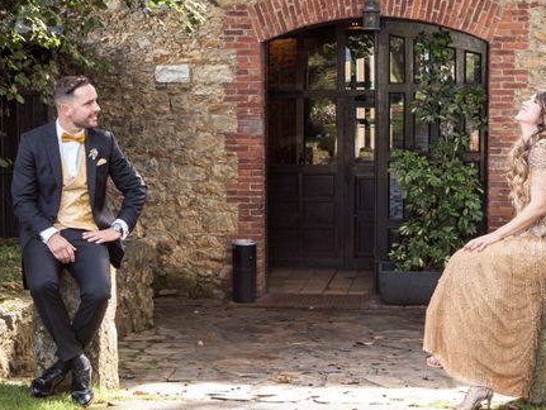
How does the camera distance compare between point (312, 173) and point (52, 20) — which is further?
point (312, 173)

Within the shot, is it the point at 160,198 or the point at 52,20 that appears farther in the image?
the point at 160,198

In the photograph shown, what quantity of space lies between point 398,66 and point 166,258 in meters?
2.95

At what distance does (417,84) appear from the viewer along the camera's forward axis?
10953 millimetres

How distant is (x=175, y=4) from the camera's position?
7.63 m

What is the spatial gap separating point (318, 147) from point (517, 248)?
6975mm

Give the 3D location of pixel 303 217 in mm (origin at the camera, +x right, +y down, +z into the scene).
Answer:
(342, 135, 12700)

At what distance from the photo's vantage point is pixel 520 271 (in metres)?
5.67

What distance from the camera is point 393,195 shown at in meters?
11.1

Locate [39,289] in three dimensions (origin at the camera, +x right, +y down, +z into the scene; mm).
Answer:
(-1170, 423, 5722)

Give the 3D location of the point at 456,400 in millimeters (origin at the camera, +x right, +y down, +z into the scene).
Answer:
(1104, 1176, 6776)

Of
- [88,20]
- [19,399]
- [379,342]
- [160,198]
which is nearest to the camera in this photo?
[19,399]

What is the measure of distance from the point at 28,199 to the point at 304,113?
22.3 feet

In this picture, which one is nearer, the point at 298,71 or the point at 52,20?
the point at 52,20

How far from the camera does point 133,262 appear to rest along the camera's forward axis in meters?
9.63

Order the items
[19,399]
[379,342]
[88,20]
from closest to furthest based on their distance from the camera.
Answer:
[19,399] < [88,20] < [379,342]

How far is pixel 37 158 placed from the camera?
589 cm

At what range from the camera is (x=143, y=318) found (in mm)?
9632

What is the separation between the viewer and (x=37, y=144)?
5901 millimetres

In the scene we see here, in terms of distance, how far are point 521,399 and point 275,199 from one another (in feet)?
22.7

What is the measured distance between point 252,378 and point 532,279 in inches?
97.3

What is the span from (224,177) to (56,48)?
2.02 meters

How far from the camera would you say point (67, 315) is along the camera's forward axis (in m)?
5.81
